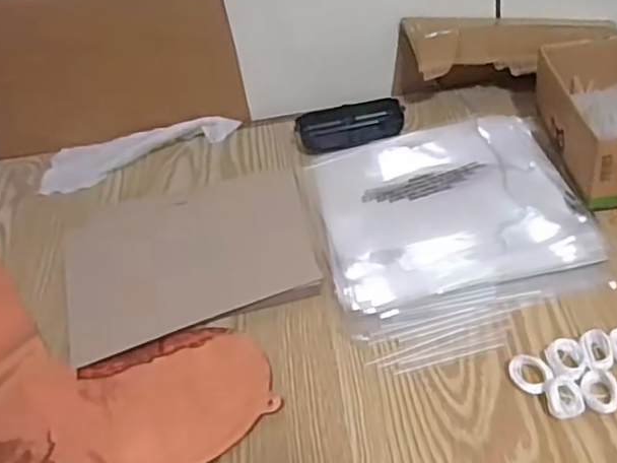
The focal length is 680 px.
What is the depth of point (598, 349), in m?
0.444
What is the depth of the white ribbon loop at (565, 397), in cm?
42.4
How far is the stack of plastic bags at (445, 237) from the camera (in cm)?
56.4
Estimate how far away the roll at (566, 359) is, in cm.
44.6
